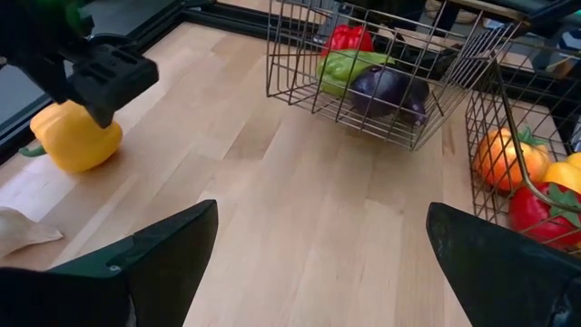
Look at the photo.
<question>Would the gripper have to move left or right to meet the yellow pepper at 79,144?</question>
<answer>left</answer>
<question>What is the projected distance from the fingertips to the white garlic bulb along the approach direction?</question>
<answer>14 centimeters</answer>
<question>how far r the fingers from the green vegetable</question>
<answer>31 centimeters</answer>
<question>Before grasping the white garlic bulb, what lateral and vertical alignment move is needed?</question>
<answer>left by 26 centimeters, then down by 10 centimeters</answer>
<question>Distance the end effector must still advance to come level with the yellow pepper at 79,144?</question>
<answer>20 centimeters</answer>
